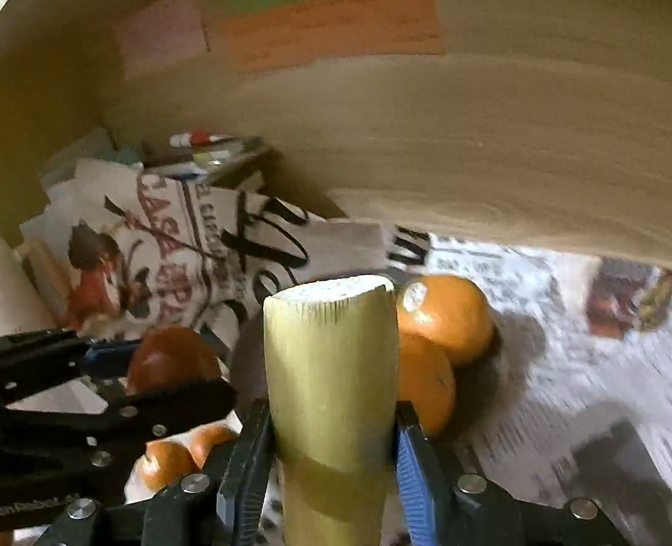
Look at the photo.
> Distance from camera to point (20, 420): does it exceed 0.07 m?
yes
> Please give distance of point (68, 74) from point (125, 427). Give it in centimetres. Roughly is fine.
About 53 cm.
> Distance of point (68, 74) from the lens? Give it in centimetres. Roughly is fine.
Roughly 38 cm from the viewpoint.
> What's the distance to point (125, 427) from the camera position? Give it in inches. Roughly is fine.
Somewhere near 4 in.
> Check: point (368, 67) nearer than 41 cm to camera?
yes
